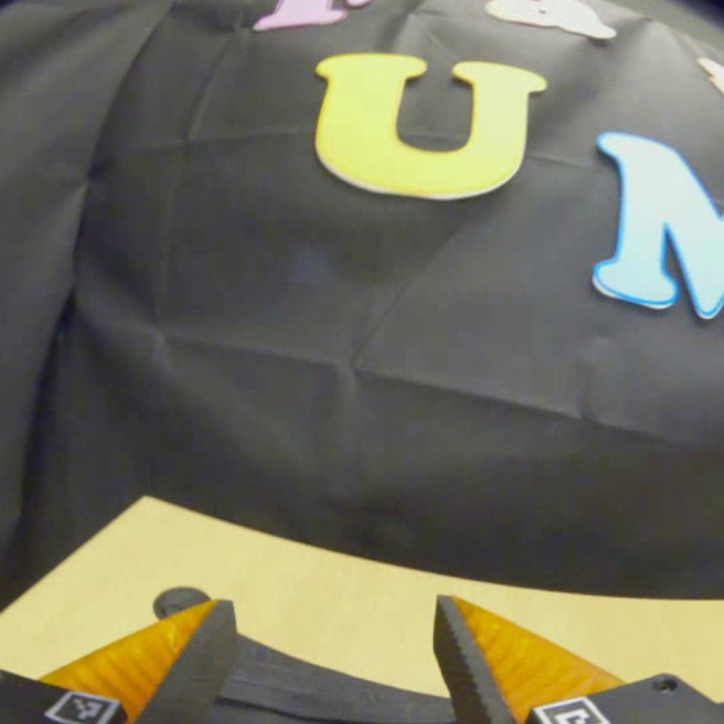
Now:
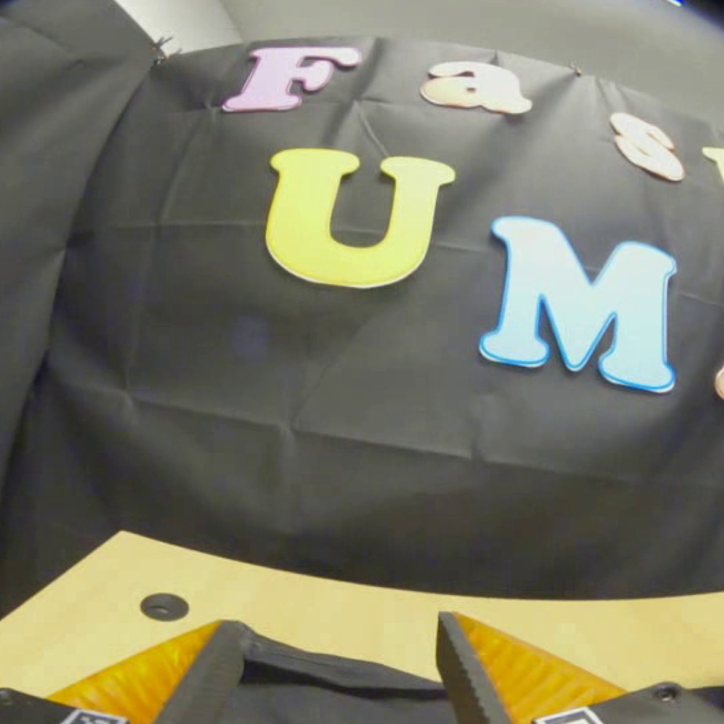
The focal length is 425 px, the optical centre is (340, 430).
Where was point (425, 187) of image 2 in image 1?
[512, 94]
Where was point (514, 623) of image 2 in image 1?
[608, 637]
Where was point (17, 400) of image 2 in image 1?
[43, 348]
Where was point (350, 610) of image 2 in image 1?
[415, 616]
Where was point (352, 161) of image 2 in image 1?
[417, 64]
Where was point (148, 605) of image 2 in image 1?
[160, 606]
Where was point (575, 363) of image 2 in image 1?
[707, 309]
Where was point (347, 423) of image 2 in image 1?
[424, 367]
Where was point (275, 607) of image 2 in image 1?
[321, 611]
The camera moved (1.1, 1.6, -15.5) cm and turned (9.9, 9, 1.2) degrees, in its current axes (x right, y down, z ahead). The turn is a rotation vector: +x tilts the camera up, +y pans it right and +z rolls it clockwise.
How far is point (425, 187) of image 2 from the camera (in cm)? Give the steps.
In image 1: (512, 94)
Lens distortion: too large to triangulate
Depth by eye ≈ 67.6 cm
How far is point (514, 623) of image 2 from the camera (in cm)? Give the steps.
In image 1: (608, 637)
Lens distortion: too large to triangulate
Depth by eye ≈ 51.0 cm
